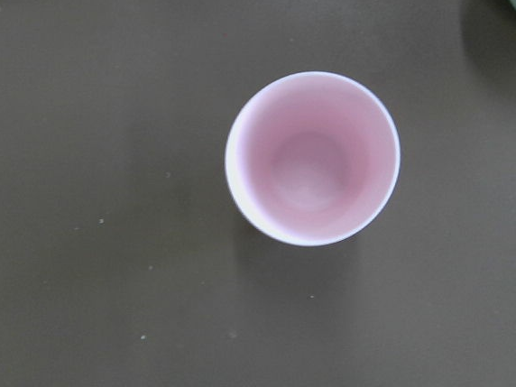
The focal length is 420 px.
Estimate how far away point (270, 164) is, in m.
0.266
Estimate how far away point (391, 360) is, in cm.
25.4
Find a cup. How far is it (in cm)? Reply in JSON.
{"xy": [313, 157], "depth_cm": 26.5}
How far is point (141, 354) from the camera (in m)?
0.273
